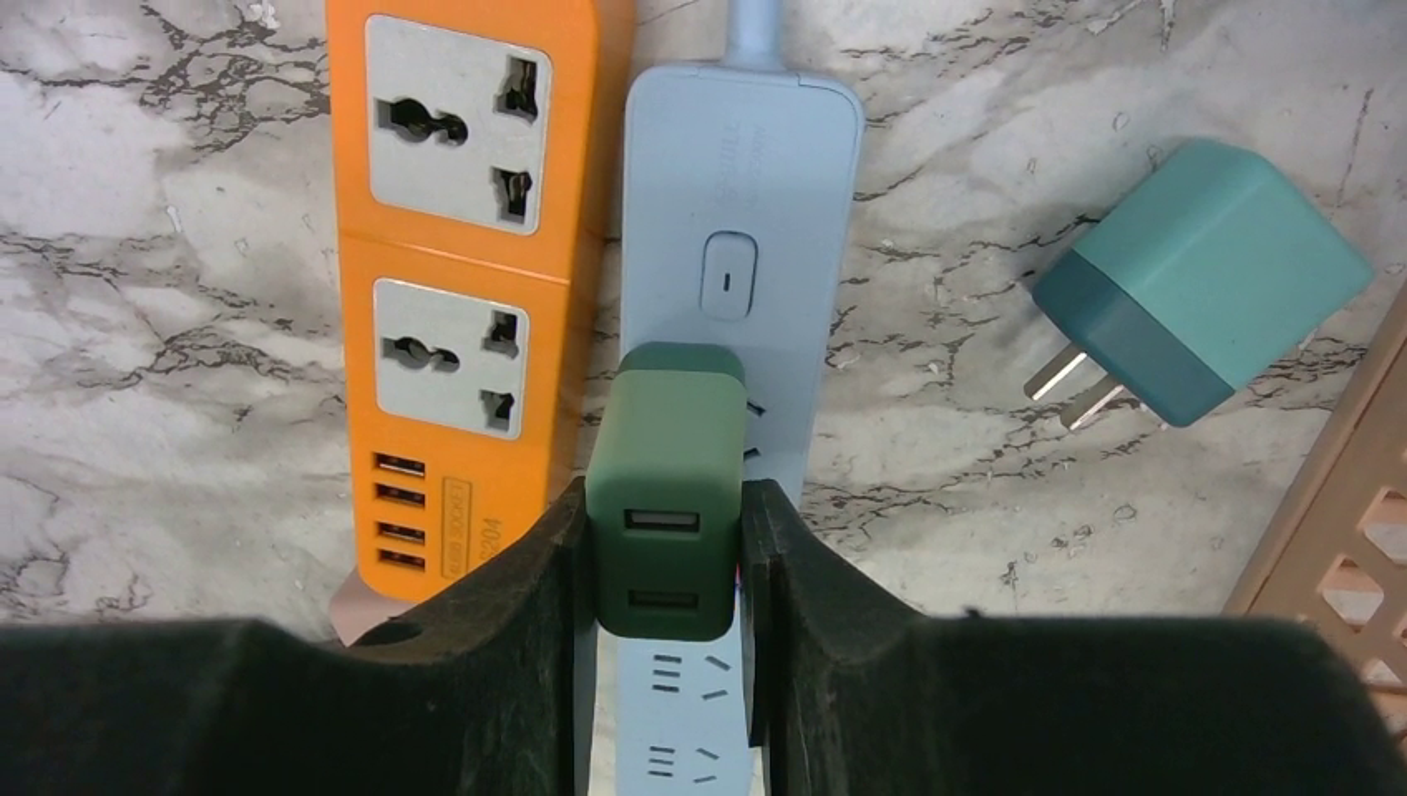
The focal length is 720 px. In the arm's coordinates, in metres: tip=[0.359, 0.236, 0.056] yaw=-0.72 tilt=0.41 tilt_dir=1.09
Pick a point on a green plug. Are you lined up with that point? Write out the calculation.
Green plug: pixel (666, 456)
Spot straight below the gripper: (675, 491)
Offset right in the image ≈ 0.002 m
Offset up in the image ≈ 0.022 m
Image right, in the arm's axes = (cos(yaw), sin(yaw)) = (cos(-0.72), sin(-0.72)) = (0.752, -0.659)
Image up, in the arm's axes = (-sin(yaw), cos(yaw)) = (0.659, 0.752)
Move = offset right · image right + offset up · image up = 0.002 · (0.752, -0.659) + 0.022 · (0.659, 0.752) = (0.016, 0.015) m
New position = tip + move = (0.359, 0.236) + (0.016, 0.015) = (0.375, 0.251) m
Length of the move = √(0.016² + 0.015²) = 0.022 m
Lined up (within 0.02 m)? 0.022 ≥ 0.02, so no
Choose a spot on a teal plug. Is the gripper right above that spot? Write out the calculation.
Teal plug: pixel (1213, 269)
Spot straight below the gripper: (675, 491)
Offset right in the image ≈ 0.104 m
Offset up in the image ≈ 0.044 m
Image right, in the arm's axes = (cos(yaw), sin(yaw)) = (cos(-0.72), sin(-0.72)) = (0.752, -0.659)
Image up, in the arm's axes = (-sin(yaw), cos(yaw)) = (0.659, 0.752)
Move = offset right · image right + offset up · image up = 0.104 · (0.752, -0.659) + 0.044 · (0.659, 0.752) = (0.107, -0.035) m
New position = tip + move = (0.359, 0.236) + (0.107, -0.035) = (0.466, 0.201) m
Length of the move = √(0.107² + (-0.035)²) = 0.113 m
Lined up (within 0.02 m)? 0.113 ≥ 0.02, so no
